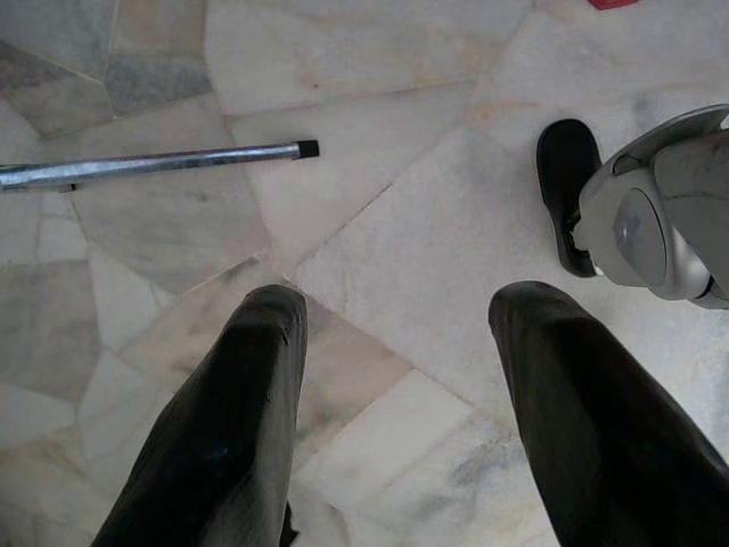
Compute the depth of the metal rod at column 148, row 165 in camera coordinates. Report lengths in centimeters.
48.6
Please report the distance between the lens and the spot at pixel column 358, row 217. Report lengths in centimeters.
64.2
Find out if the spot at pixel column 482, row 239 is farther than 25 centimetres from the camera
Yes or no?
yes
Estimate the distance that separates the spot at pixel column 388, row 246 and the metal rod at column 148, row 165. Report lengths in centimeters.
31.5
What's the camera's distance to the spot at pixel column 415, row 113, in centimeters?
59.7
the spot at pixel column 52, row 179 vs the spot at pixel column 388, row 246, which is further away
spot at pixel column 388, row 246
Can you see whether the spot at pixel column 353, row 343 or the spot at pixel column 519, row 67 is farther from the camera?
spot at pixel column 353, row 343
